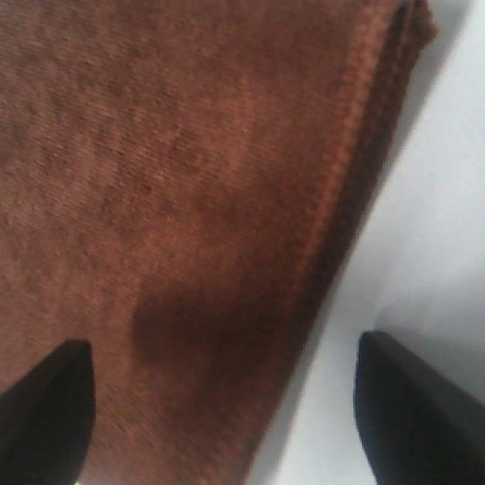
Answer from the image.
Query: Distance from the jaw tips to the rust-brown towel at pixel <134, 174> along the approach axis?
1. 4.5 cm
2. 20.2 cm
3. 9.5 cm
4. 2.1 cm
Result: 4. 2.1 cm
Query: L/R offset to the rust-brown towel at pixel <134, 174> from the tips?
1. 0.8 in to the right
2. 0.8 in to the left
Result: 2. 0.8 in to the left
